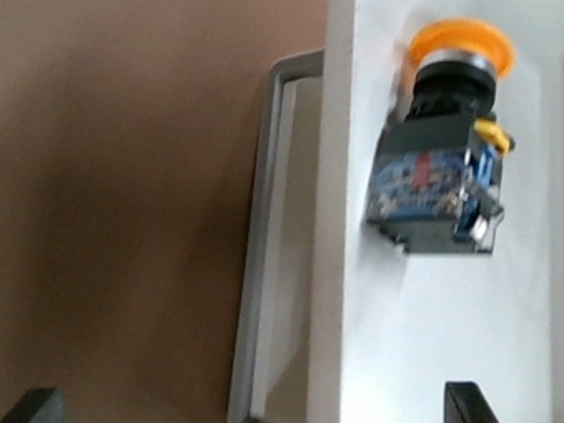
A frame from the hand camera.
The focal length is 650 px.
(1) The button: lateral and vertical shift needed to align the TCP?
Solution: right 57 mm, up 60 mm
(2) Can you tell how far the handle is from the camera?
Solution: 472 mm
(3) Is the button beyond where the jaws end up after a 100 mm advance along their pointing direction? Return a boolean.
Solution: false
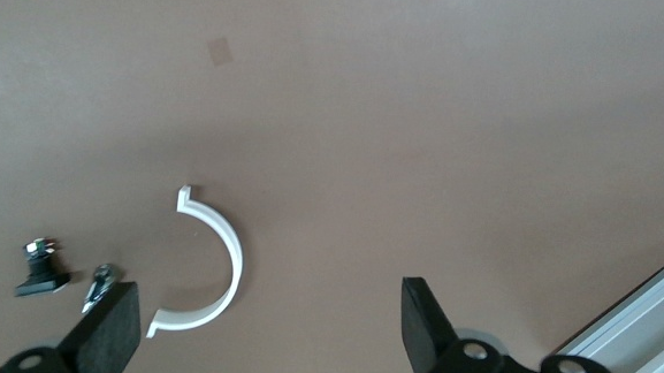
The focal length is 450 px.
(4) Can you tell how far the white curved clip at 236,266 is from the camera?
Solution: 535 mm
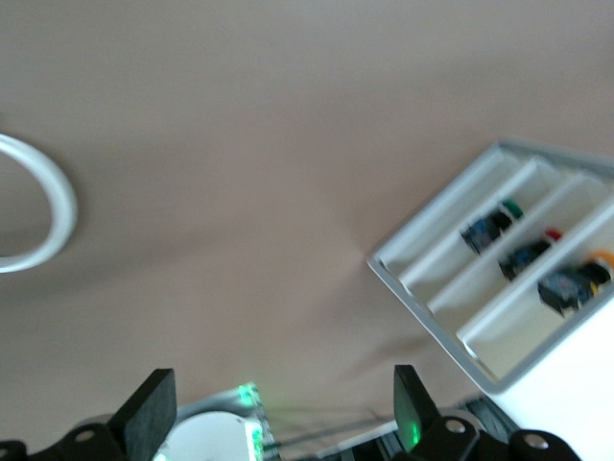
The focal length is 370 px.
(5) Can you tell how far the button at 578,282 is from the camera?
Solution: 379 mm
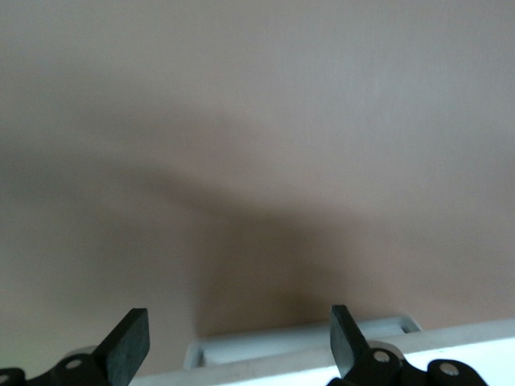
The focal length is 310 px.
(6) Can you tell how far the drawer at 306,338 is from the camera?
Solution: 386 mm
